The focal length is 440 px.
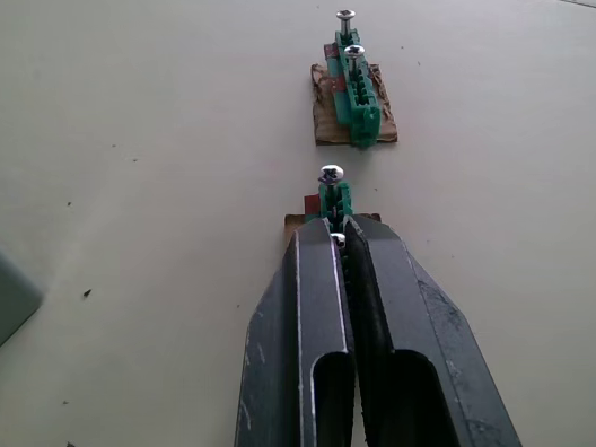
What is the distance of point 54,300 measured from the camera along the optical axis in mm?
120

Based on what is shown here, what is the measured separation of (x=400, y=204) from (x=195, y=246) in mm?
61

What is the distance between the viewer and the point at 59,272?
12.5cm

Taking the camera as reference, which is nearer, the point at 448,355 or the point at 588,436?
the point at 448,355

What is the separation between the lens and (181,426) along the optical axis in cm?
10.0

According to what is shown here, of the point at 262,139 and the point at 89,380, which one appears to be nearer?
the point at 89,380

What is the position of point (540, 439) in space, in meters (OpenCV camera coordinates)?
(0.052, 0.046, 0.094)

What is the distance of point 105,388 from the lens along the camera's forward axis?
106mm

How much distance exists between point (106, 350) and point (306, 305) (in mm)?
69

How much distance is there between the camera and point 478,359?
0.202 ft

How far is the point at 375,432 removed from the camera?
0.218 ft

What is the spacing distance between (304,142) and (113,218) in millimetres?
65

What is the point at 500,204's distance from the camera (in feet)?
0.419

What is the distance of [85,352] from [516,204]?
0.408 ft

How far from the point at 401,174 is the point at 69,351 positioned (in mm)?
105

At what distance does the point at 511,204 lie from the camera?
0.127 m

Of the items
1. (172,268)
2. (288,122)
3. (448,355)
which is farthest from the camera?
(288,122)

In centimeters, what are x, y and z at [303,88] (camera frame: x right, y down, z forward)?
(0.2, -5.0, 16.3)

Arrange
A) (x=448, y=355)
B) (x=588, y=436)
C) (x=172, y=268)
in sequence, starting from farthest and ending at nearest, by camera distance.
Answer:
1. (x=172, y=268)
2. (x=588, y=436)
3. (x=448, y=355)

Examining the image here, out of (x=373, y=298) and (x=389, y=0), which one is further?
(x=389, y=0)

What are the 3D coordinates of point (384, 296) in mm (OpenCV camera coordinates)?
(13, 11, 68)

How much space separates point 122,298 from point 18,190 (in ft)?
0.193

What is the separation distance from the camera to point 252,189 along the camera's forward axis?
13.8 cm
